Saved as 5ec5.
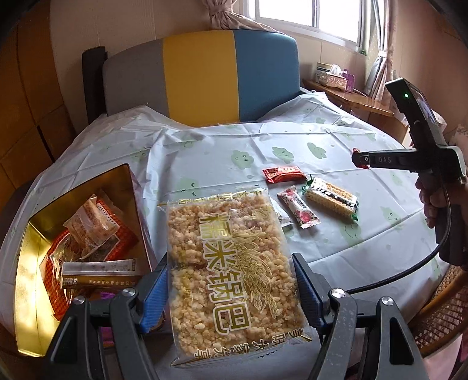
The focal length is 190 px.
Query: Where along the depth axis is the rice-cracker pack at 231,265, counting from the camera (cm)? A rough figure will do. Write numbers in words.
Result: nine centimetres
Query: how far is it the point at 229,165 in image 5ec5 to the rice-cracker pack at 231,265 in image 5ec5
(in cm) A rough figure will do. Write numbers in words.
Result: twenty-eight centimetres
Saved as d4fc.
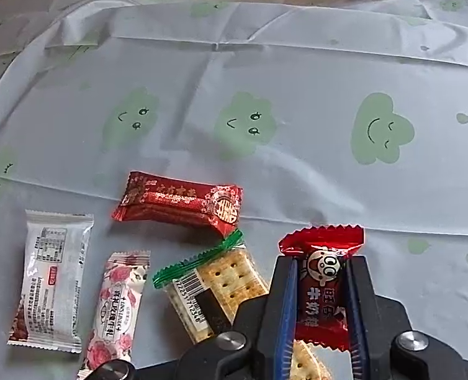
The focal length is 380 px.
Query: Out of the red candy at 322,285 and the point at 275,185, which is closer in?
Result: the red candy at 322,285
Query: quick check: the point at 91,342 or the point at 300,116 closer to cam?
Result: the point at 91,342
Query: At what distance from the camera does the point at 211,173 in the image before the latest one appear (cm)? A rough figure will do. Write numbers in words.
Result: thirty-three centimetres
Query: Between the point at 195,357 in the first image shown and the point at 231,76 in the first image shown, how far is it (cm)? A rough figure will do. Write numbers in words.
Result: one hundred three centimetres
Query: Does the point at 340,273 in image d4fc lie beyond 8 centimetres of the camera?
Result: yes
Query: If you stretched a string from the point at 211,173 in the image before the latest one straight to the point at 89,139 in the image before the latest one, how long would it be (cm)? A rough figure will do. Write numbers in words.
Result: fifty-nine centimetres
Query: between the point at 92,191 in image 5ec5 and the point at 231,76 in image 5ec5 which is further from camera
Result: the point at 231,76 in image 5ec5
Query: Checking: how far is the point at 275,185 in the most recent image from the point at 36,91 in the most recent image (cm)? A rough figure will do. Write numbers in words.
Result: twenty-six centimetres
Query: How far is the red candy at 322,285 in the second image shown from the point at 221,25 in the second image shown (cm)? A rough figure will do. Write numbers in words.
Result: thirty centimetres
